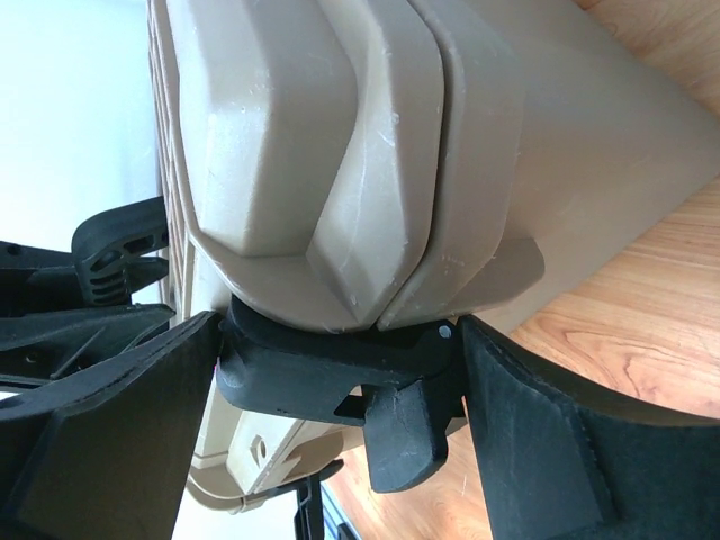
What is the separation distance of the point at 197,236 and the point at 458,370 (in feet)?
0.280

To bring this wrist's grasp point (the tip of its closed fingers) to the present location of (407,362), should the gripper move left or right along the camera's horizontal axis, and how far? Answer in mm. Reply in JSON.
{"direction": "right", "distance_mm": 21}

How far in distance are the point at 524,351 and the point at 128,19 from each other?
68.6 centimetres

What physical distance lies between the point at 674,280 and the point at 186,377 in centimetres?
22.6

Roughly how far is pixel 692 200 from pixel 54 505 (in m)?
0.256

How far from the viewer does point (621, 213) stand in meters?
0.185

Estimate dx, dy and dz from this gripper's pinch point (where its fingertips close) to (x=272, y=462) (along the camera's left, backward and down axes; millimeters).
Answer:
(43, -108, 96)

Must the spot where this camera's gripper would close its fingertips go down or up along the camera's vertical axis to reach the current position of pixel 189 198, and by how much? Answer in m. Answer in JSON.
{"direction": "up", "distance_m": 0.040}

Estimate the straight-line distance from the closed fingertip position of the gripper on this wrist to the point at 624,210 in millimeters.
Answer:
133

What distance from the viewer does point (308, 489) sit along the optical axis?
35.0 centimetres

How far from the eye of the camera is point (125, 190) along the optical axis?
24.31 inches

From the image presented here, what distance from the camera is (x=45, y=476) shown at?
0.218ft

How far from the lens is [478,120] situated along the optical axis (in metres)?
0.096

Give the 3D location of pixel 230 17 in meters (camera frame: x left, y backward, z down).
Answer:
(0.029, -0.098, -0.057)

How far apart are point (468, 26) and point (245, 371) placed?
105mm

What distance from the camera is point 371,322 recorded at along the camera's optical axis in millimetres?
122

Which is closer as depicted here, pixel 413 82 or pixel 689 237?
pixel 413 82

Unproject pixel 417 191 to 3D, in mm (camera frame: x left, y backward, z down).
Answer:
(-13, -96, -16)

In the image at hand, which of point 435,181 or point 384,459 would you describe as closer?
point 435,181

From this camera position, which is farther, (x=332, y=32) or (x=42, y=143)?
(x=42, y=143)

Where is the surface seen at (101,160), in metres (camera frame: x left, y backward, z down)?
(0.351, -0.598, -0.147)

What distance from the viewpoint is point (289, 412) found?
140 millimetres

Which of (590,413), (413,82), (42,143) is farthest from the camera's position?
(42,143)

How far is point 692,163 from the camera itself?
178 mm

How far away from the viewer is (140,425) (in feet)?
0.312

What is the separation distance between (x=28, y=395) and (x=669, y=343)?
0.850 ft

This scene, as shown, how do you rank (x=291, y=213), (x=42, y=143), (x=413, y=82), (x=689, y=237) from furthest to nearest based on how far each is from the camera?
(x=42, y=143) > (x=689, y=237) > (x=291, y=213) > (x=413, y=82)
